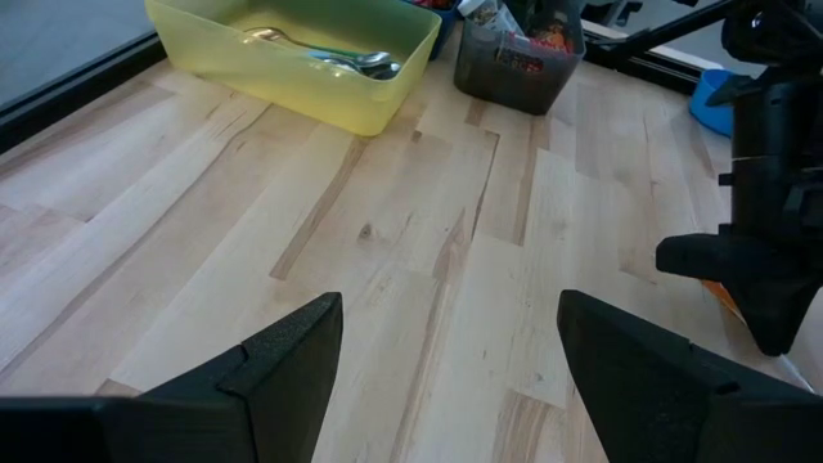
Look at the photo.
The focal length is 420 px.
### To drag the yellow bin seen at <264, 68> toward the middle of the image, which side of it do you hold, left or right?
Right

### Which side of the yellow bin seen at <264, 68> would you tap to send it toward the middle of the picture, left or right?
Left

